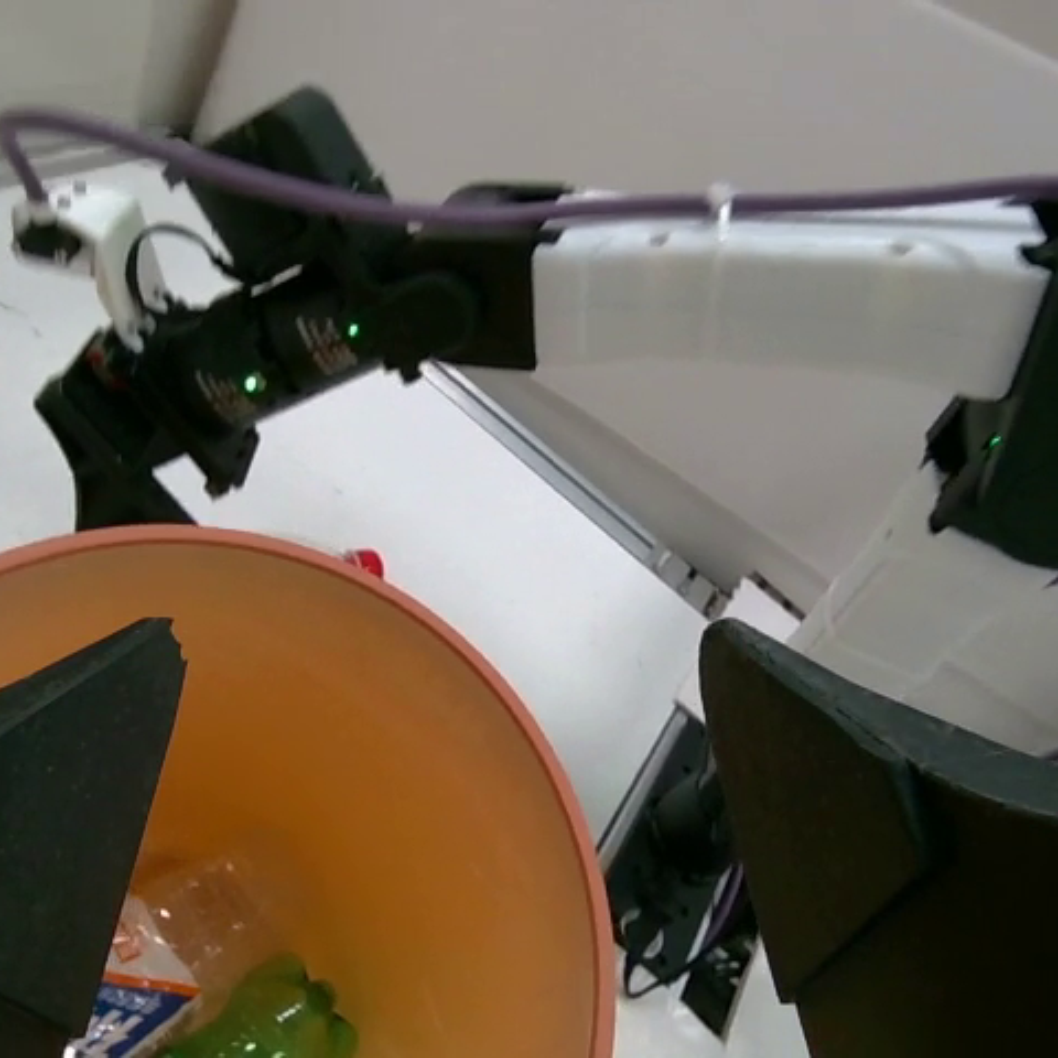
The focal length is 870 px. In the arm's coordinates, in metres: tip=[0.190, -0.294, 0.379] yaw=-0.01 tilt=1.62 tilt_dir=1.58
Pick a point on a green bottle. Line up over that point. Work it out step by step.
Green bottle: at (281, 1015)
Going straight down, the gripper lands at: (160, 1026)
Offset right in the image ≈ 0.049 m
Offset up in the image ≈ 0.008 m
Image right, in the arm's axes = (cos(yaw), sin(yaw)) = (cos(-0.01), sin(-0.01)) = (1.000, -0.010)
Image up, in the arm's axes = (-sin(yaw), cos(yaw)) = (0.010, 1.000)
Move = offset right * image right + offset up * image up = 0.049 * (1.000, -0.010) + 0.008 * (0.010, 1.000) = (0.049, 0.008) m
Goal = tip + move = (0.190, -0.294) + (0.049, 0.008) = (0.239, -0.286) m
Distance to move = sqrt(0.049^2 + 0.008^2) = 0.050 m
Lined up to begin with (within 0.02 m)? 0.050 >= 0.02, so no
